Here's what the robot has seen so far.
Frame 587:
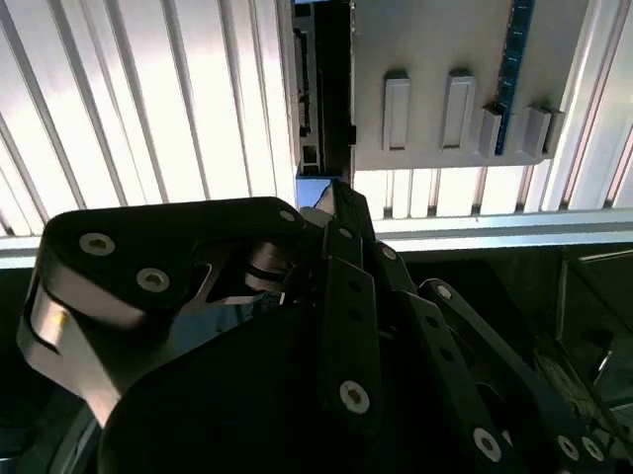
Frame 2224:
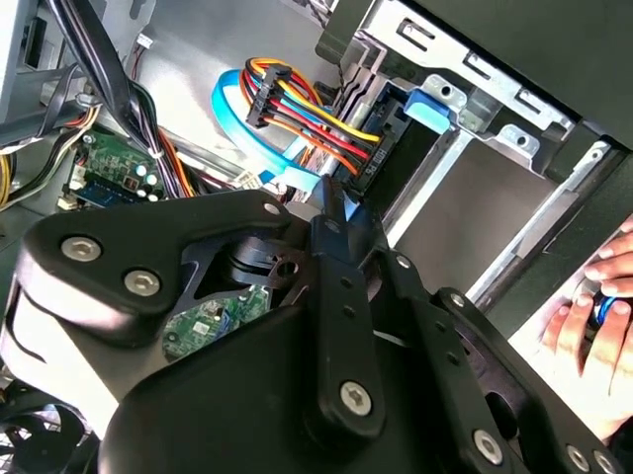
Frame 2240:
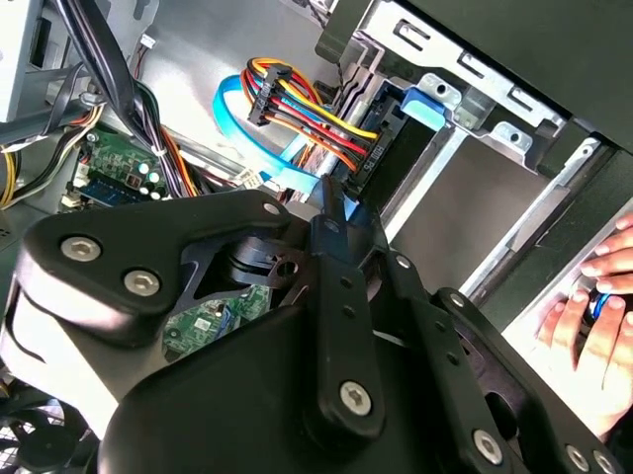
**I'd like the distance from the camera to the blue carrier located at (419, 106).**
approximately 5.6 inches

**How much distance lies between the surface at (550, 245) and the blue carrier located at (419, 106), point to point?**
approximately 3.0 inches

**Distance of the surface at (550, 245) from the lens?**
approximately 6.1 inches

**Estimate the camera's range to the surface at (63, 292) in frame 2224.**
approximately 2.5 inches

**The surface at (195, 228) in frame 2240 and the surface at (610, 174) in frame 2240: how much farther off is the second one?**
approximately 2.1 inches

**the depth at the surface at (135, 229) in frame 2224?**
approximately 3.1 inches

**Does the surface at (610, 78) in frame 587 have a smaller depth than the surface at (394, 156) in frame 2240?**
no

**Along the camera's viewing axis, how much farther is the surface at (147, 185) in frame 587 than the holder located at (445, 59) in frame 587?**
approximately 2.5 inches

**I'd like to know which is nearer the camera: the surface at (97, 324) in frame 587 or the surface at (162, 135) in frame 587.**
the surface at (97, 324) in frame 587

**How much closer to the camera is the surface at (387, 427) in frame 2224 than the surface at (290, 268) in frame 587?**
1.6 inches

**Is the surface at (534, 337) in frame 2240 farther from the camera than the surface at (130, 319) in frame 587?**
yes

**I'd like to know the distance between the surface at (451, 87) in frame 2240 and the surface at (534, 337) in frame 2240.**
approximately 13.8 inches

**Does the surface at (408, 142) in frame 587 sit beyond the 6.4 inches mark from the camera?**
yes

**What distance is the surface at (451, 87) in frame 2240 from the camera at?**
approximately 5.6 inches

